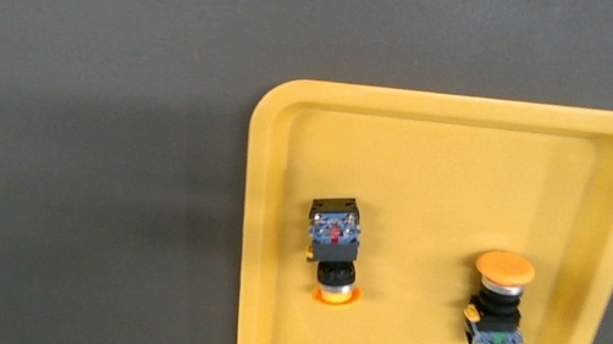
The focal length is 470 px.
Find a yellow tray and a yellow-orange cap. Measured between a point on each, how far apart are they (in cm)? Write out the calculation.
Yellow tray: pixel (456, 178), depth ~ 34.3 cm
Yellow-orange cap: pixel (504, 267), depth ~ 33.9 cm
Difference in the image plane ~ 7.3 cm
Depth difference = 34.3 - 33.9 = 0.4 cm
Straight-line distance = sqrt(difference in the image plane**2 + depth difference**2) = sqrt(7.3**2 + 0.4**2) = 7.3 cm
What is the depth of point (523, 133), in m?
0.326
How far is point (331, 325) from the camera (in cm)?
39.9
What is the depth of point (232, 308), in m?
0.407
